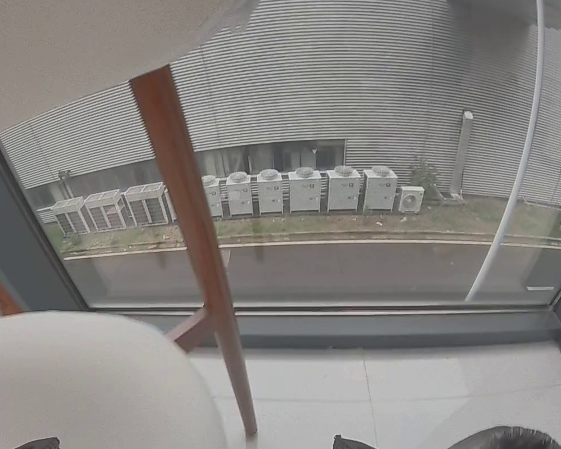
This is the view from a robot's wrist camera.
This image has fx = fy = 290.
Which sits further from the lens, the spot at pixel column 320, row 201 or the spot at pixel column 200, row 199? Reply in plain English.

It would be the spot at pixel column 320, row 201.

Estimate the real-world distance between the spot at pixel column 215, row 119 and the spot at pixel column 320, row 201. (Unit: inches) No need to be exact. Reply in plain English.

10 inches

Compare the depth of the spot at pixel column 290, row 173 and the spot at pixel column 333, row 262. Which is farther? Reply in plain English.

That would be the spot at pixel column 333, row 262.

